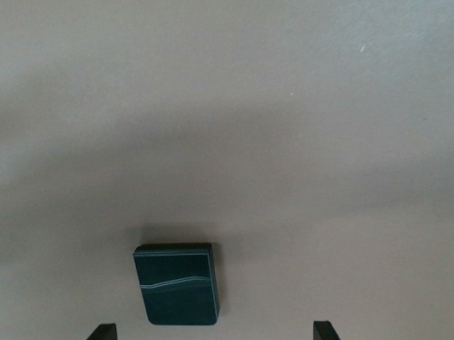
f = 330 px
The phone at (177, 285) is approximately 7.1 cm in width.
